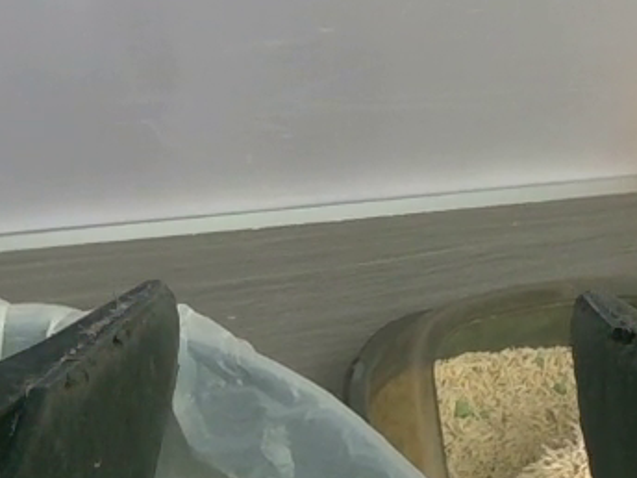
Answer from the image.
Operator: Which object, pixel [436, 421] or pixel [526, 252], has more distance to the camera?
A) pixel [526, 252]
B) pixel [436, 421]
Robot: A
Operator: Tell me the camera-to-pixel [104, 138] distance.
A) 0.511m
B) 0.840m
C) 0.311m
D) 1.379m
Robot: A
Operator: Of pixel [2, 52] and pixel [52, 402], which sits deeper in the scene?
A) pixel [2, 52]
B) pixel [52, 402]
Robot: A
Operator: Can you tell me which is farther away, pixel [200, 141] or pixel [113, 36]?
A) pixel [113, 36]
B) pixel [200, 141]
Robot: B
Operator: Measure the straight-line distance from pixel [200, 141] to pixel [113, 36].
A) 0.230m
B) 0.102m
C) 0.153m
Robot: B
